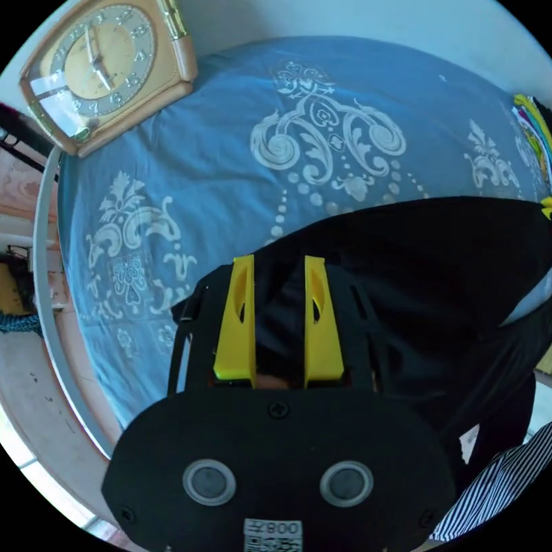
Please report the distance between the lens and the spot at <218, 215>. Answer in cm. 32 centimeters
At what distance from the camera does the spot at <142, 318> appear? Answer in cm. 35 centimeters
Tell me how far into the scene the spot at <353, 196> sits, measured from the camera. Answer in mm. 300 millimeters
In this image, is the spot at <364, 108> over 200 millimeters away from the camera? Yes
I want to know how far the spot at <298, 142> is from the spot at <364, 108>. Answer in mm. 186 millimeters
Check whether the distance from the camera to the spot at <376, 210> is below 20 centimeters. No
